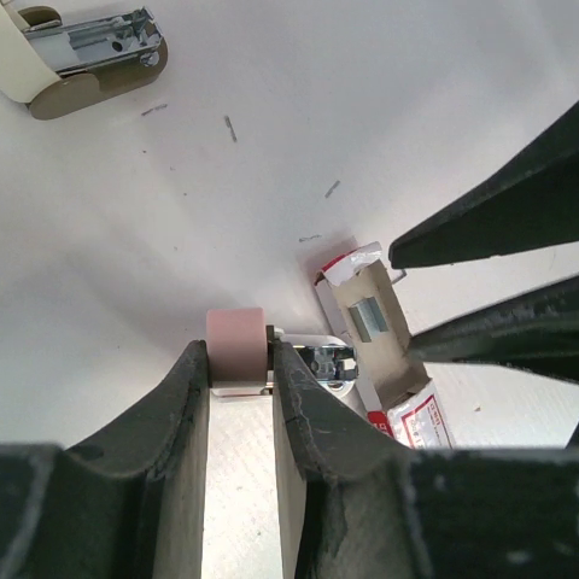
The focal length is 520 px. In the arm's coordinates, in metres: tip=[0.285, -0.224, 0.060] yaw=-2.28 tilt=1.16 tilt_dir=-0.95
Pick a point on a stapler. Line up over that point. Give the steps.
Stapler: at (62, 65)
Going straight down, the gripper lands at: (172, 367)
Offset right in the image ≈ -0.052 m
Offset up in the image ≈ 0.095 m
Image right, in the arm's axes = (cos(yaw), sin(yaw)) = (cos(-2.28), sin(-2.28)) = (-0.651, -0.759)
Image up, in the arm's axes = (-sin(yaw), cos(yaw)) = (0.759, -0.651)
Move = offset right × image right + offset up × image up = -0.052 × (-0.651, -0.759) + 0.095 × (0.759, -0.651) = (0.106, -0.022) m
Target = tip + move = (0.285, -0.224) + (0.106, -0.022) = (0.391, -0.246) m
Distance to move = √(0.106² + (-0.022)²) = 0.108 m
Already lined up (within 0.02 m)? 0.108 ≥ 0.02, so no
